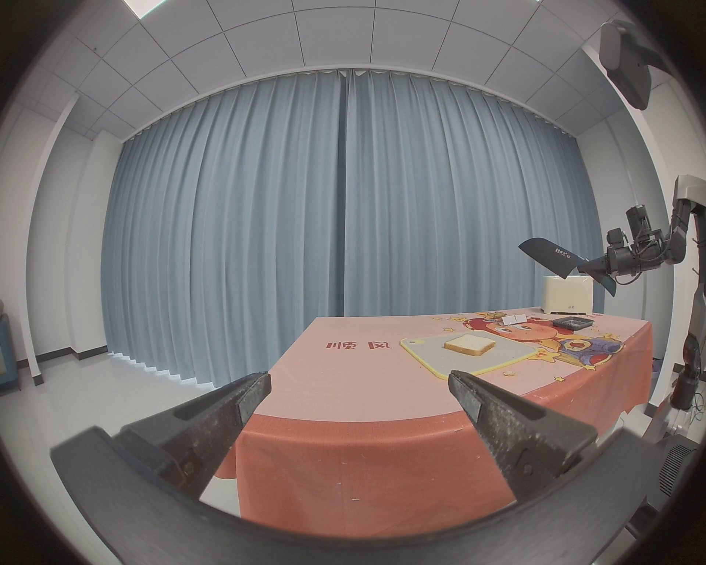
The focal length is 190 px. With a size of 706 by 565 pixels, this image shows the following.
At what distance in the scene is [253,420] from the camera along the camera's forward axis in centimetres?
16.2

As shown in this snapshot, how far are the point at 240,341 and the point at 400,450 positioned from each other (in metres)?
1.402

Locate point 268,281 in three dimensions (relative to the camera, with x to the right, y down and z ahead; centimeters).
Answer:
(-55.5, 0.9, 121.5)

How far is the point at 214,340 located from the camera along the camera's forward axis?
1.195 meters

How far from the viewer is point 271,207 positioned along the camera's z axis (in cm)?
119.8

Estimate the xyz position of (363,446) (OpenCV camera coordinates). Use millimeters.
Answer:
(10, 154, 144)

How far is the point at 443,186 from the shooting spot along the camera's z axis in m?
1.240

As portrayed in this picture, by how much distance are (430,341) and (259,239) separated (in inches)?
48.43

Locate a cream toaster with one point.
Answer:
(568, 295)

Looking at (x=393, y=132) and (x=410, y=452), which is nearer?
(x=410, y=452)

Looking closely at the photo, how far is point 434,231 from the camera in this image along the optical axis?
48.19 inches

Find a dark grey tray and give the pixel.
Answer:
(573, 321)

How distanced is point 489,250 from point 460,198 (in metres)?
0.449

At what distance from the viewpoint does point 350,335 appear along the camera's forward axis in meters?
0.493

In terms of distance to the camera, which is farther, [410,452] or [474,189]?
[474,189]

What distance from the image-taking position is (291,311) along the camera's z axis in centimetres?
122.3

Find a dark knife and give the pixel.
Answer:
(554,257)

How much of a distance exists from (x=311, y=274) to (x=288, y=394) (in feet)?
3.341

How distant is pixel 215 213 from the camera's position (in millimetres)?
1188
